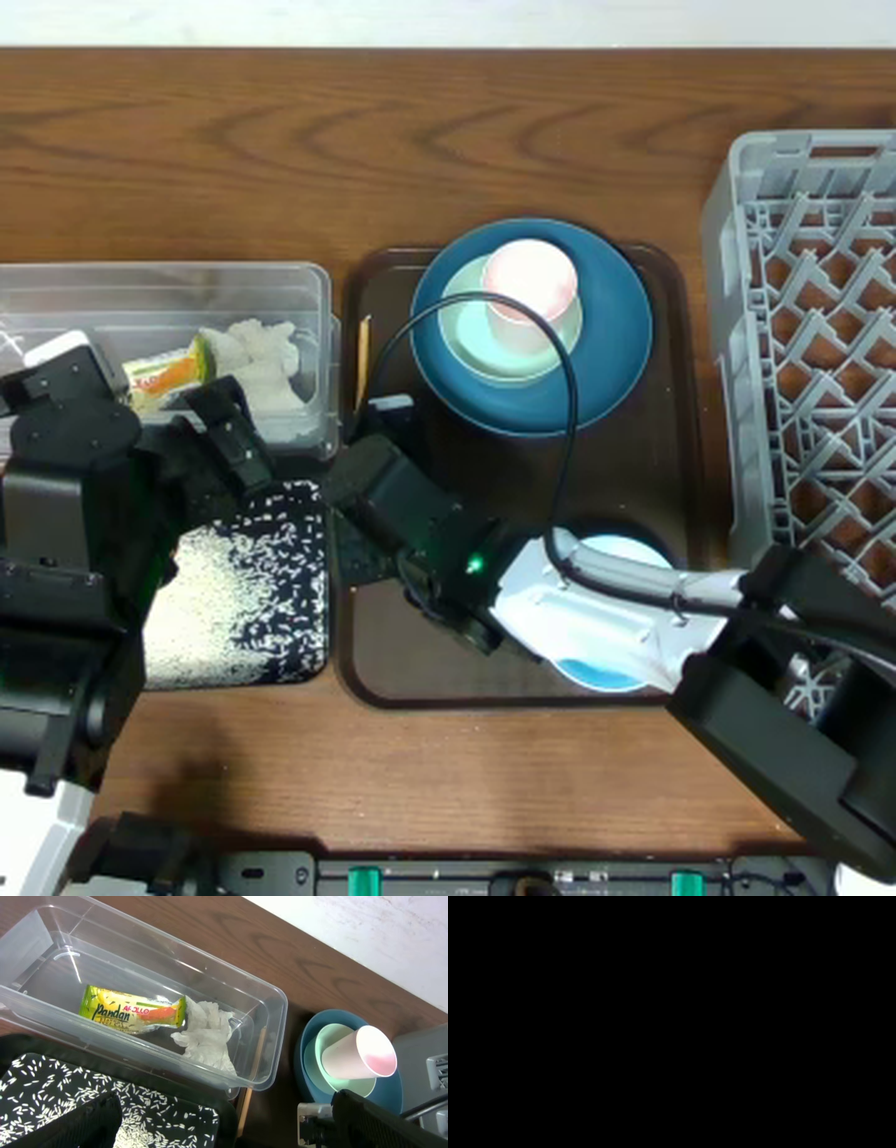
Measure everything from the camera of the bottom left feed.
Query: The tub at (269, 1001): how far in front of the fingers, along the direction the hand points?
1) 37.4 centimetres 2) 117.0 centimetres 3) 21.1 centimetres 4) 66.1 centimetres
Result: 3
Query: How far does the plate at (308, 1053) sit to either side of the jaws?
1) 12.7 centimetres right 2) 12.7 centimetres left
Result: 1
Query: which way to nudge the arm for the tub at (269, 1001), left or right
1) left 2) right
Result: 2
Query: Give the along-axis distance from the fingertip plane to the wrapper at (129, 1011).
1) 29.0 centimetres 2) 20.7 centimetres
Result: 2
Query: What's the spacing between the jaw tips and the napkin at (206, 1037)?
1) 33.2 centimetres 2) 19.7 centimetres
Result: 2
